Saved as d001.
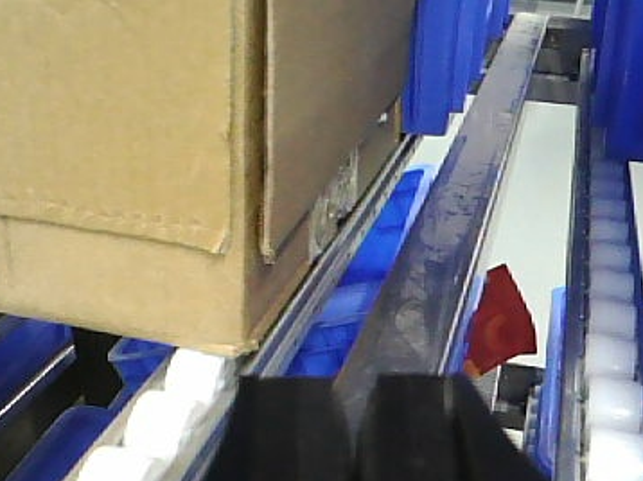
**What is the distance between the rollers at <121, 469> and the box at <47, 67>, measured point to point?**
About 0.149 m.

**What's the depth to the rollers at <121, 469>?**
About 0.321 m.

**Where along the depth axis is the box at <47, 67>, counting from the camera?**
About 0.331 m.

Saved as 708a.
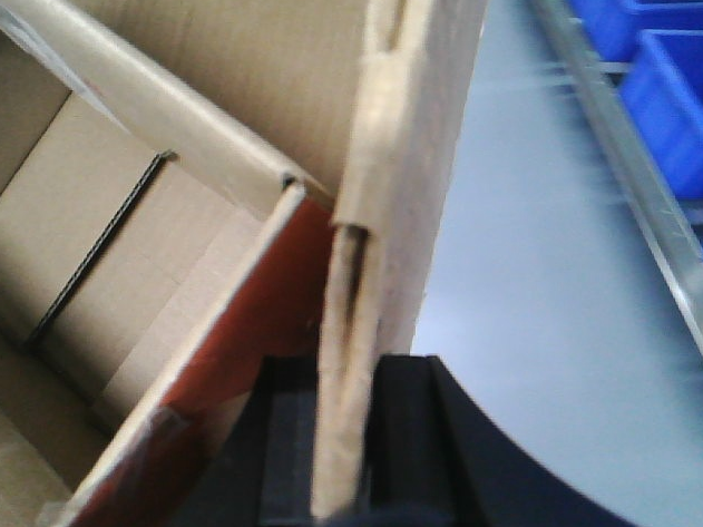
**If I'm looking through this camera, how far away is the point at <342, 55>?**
About 0.272 m.

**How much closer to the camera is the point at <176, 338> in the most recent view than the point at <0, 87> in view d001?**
0.057 m.

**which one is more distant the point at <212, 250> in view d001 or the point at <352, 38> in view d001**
The point at <352, 38> in view d001.

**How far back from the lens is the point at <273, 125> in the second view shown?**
About 0.279 m.

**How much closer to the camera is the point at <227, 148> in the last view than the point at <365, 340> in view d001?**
0.239 m.

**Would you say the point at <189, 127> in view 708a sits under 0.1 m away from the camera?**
No.

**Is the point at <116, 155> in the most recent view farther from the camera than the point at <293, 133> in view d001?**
No.

